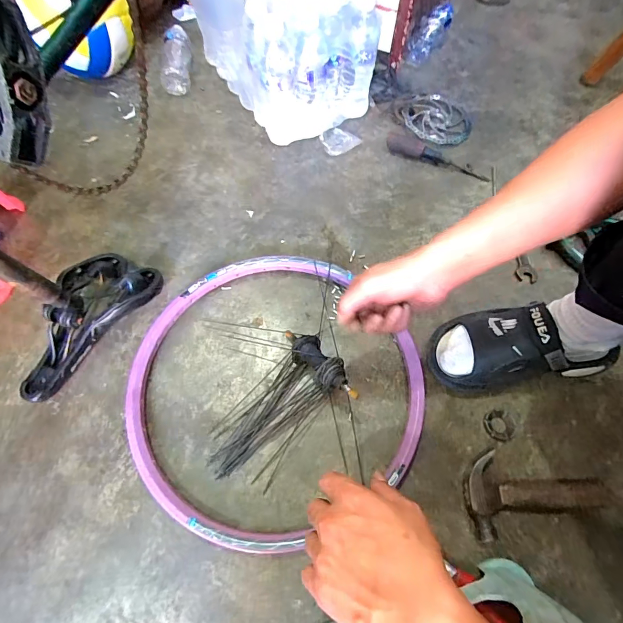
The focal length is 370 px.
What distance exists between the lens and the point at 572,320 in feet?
1.54

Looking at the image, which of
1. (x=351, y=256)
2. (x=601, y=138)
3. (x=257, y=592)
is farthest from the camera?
(x=351, y=256)

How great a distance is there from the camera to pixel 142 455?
48.2 centimetres

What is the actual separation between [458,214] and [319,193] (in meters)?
0.27

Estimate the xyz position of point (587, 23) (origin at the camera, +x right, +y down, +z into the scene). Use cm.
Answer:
(79.6, -82.9, 106.7)

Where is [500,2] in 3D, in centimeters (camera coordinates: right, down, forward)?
(53.9, -88.0, 105.5)

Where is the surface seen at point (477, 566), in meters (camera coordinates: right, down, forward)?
(0.202, 0.310, 0.451)

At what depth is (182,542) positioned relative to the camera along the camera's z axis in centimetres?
46.1

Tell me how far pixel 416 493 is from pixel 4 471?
54.4 centimetres

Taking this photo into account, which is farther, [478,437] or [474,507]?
[478,437]

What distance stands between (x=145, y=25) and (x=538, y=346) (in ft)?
3.57

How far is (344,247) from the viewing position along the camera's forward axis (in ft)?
2.19

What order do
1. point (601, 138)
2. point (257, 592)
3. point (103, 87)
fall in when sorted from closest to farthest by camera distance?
point (601, 138)
point (257, 592)
point (103, 87)

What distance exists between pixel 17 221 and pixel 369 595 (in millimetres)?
791

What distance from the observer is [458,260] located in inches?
15.19

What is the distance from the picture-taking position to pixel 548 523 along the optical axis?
1.575 ft

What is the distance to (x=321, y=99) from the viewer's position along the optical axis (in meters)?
0.75

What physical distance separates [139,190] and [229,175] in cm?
16.9

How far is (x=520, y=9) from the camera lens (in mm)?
1070

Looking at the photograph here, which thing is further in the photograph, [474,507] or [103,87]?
[103,87]

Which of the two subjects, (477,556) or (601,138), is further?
(477,556)

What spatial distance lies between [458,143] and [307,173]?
33.1 cm

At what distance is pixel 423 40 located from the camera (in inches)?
34.62
